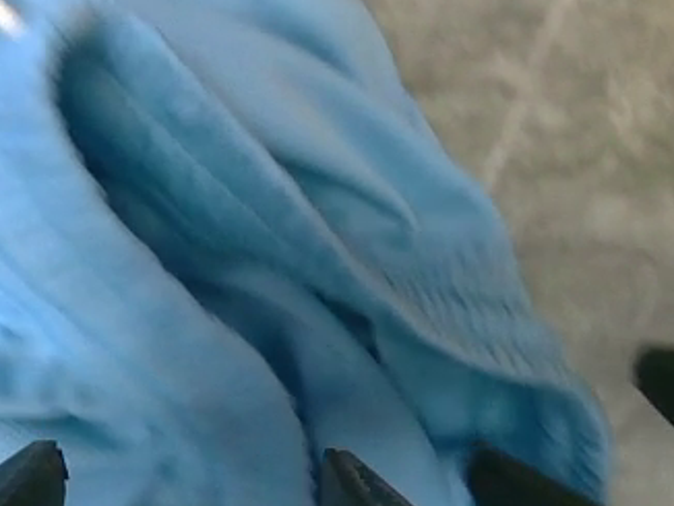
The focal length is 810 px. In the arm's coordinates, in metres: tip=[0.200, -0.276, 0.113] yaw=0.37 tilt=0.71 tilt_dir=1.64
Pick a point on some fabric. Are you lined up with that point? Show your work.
Fabric: at (178, 244)
Where the gripper would land if it went straight down: (151, 400)
Gap right in the image ≈ 0.008 m
Gap up in the image ≈ 0.038 m
Image right, in the arm's axes = (cos(yaw), sin(yaw)) = (cos(0.37), sin(0.37)) = (0.932, 0.362)
Image up, in the arm's axes = (-sin(yaw), cos(yaw)) = (-0.362, 0.932)
Move = gap right · image right + gap up · image up = 0.008 · (0.932, 0.362) + 0.038 · (-0.362, 0.932) = (-0.006, 0.038) m
New position = tip + move = (0.200, -0.276) + (-0.006, 0.038) = (0.194, -0.238) m
Distance to move = √((-0.006)² + 0.038²) = 0.038 m
Lined up (within 0.02 m)? 0.038 ≥ 0.02, so no
